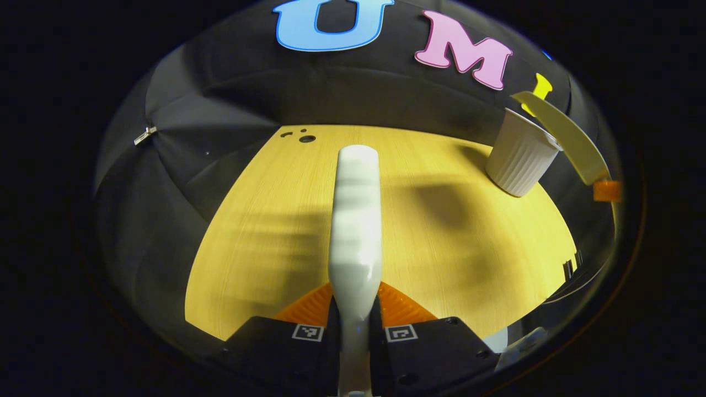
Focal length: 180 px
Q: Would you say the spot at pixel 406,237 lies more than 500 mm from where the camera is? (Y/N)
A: N
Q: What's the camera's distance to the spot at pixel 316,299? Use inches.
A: approx. 4.1 in
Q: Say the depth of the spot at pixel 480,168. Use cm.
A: approx. 40.9 cm
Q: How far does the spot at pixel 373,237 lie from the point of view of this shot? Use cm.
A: approx. 11.1 cm
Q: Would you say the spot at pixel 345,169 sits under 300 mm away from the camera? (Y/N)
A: Y
